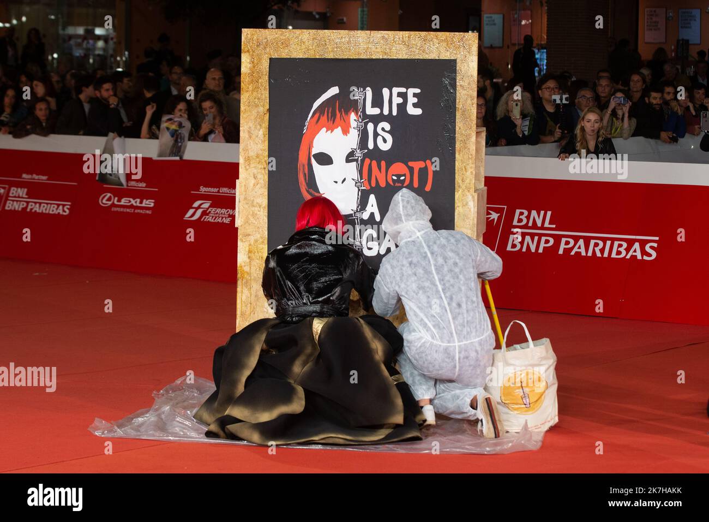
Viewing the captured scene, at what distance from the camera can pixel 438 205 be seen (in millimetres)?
6254

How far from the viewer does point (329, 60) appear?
6289mm

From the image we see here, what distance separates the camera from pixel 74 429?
5.70 m

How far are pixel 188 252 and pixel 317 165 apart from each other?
5010 mm

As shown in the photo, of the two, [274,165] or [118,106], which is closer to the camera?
[274,165]

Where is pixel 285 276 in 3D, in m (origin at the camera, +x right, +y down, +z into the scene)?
(-0.38, 0.08, 5.75)

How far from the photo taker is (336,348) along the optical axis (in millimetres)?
5520

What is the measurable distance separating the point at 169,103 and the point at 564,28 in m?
7.54

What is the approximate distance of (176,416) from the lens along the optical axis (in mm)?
5926

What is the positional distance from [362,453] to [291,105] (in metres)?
2.21

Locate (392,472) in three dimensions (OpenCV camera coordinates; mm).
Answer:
(178, 994, 4941)

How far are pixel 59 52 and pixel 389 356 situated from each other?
797 inches

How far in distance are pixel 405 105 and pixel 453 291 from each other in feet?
4.17

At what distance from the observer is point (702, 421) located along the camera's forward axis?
19.6 ft

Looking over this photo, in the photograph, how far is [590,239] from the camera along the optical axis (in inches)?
363

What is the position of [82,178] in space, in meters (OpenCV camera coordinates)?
(-3.07, -0.93, 11.85)

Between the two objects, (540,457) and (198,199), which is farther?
(198,199)

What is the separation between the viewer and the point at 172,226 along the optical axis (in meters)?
11.2

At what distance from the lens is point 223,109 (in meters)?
11.4

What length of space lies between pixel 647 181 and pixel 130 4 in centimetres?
1715
